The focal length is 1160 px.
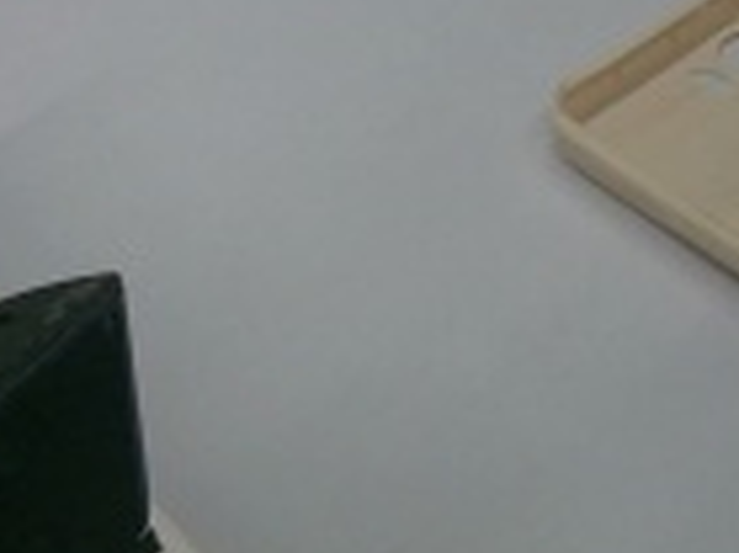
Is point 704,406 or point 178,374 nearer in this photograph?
point 704,406

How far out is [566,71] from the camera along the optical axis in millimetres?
303

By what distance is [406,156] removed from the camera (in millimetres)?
292

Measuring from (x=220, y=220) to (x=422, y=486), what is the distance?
0.314 ft

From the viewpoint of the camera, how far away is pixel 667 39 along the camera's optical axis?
0.297 m

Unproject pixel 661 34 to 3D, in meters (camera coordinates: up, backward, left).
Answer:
(0.064, -0.297, -0.078)

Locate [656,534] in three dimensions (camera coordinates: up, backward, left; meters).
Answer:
(-0.047, -0.206, -0.052)

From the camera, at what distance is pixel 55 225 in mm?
301

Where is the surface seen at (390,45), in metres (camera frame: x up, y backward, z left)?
(0.065, -0.327, -0.007)

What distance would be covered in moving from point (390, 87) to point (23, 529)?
24.3cm

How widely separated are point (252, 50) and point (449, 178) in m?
0.086

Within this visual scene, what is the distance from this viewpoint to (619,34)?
12.16 inches

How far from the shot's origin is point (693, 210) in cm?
25.2

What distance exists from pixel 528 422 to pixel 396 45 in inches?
5.41

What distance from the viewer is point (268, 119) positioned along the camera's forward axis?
12.35 inches

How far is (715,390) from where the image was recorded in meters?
0.223

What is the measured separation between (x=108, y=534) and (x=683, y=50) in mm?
242

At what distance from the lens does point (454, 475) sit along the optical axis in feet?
0.736

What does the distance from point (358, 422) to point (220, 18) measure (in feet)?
0.528
